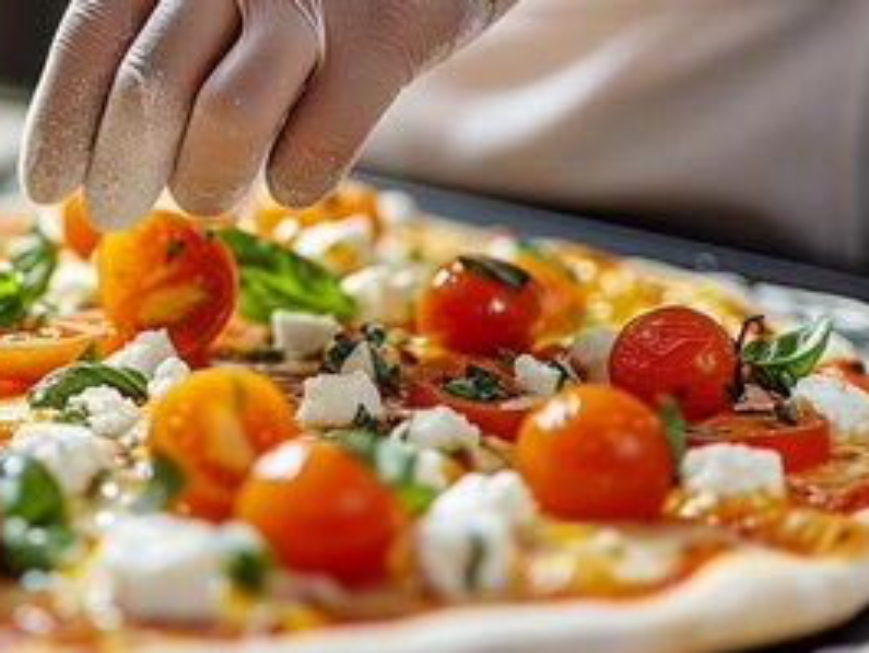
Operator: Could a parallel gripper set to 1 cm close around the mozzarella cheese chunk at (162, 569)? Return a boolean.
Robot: false
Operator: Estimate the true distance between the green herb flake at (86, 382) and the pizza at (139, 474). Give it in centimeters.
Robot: 3.9 cm
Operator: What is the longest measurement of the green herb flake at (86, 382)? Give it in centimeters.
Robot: 2.4 cm
